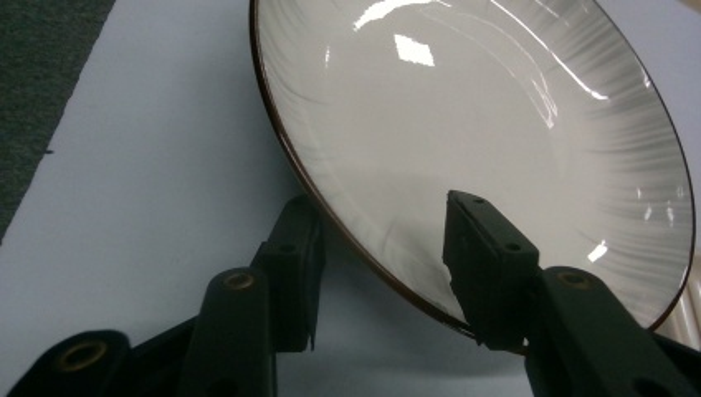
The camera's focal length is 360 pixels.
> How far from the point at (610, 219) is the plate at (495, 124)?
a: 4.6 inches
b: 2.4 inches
b
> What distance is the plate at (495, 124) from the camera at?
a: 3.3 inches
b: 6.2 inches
b
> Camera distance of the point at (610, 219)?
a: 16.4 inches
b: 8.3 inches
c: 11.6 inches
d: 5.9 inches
d
